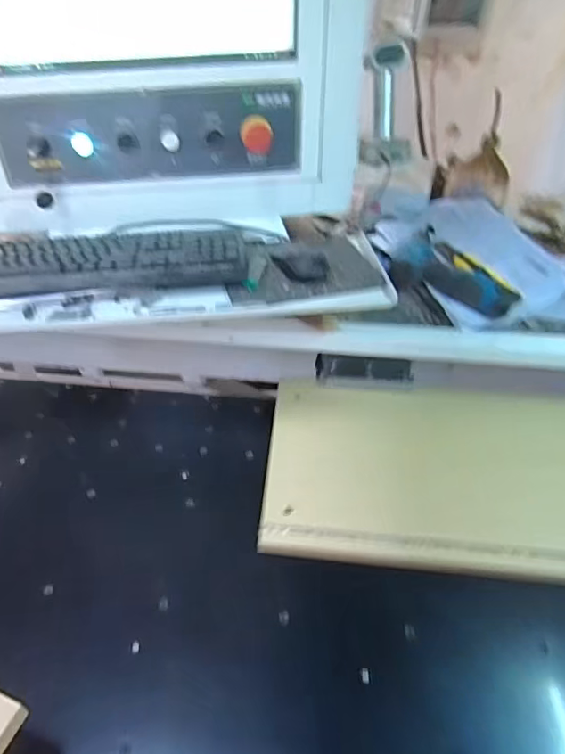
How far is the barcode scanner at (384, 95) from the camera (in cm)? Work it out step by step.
Edges: (387, 43), (387, 164)
Physical span ≈ 19.9 cm
Span in the image = 164 − 43 = 121 px
Focal length ≈ 500 px
Depth = focal length × physical span / span in the image = 500 × 19.9 / 121 = 82.2 cm
